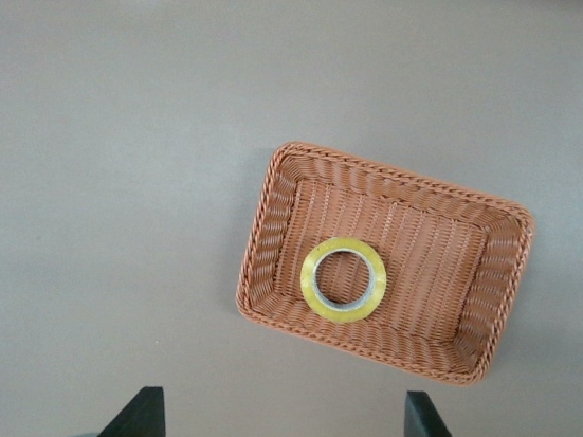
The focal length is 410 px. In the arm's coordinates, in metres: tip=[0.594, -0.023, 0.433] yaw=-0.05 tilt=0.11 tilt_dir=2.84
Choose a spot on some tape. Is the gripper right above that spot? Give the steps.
Tape: pixel (342, 279)
Going straight down, the gripper lands at: (335, 282)
Gap right in the picture ≈ 0.010 m
Gap up in the picture ≈ 0.003 m
Picture right, in the arm's axes = (cos(yaw), sin(yaw)) = (cos(-0.05), sin(-0.05)) = (0.999, -0.050)
Picture up, in the arm's axes = (-sin(yaw), cos(yaw)) = (0.050, 0.999)
Move = gap right · picture right + gap up · picture up = 0.010 · (0.999, -0.050) + 0.003 · (0.050, 0.999) = (0.010, 0.002) m
Goal = tip + move = (0.594, -0.023) + (0.010, 0.002) = (0.604, -0.021) m
Distance to move = √(0.010² + 0.002²) = 0.010 m
Lined up (within 0.02 m)? 0.010 < 0.02, so yes
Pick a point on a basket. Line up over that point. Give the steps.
Basket: pixel (504, 291)
Going straight down, the gripper lands at: (335, 282)
Gap right in the picture ≈ 0.213 m
Gap up in the picture ≈ -0.004 m
Picture right, in the arm's axes = (cos(yaw), sin(yaw)) = (cos(-0.05), sin(-0.05)) = (0.999, -0.050)
Picture up, in the arm's axes = (-sin(yaw), cos(yaw)) = (0.050, 0.999)
Move = gap right · picture right + gap up · picture up = 0.213 · (0.999, -0.050) + (-0.004) · (0.050, 0.999) = (0.213, -0.015) m
Goal = tip + move = (0.594, -0.023) + (0.213, -0.015) = (0.807, -0.038) m
Distance to move = √(0.213² + (-0.015)²) = 0.214 m
Lined up to begin with (within 0.02 m)? 0.214 ≥ 0.02, so no
